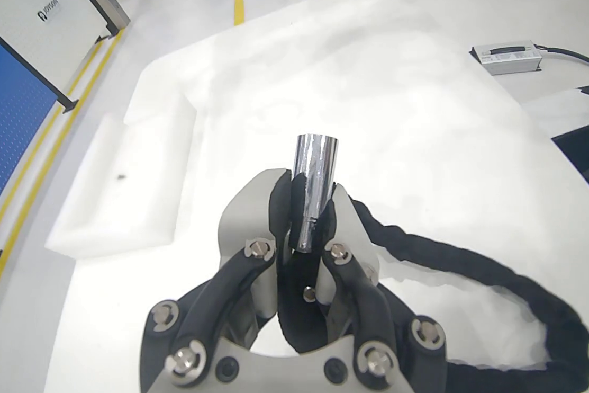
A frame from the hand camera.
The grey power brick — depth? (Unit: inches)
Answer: 39.9
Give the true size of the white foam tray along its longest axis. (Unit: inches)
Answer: 10.4
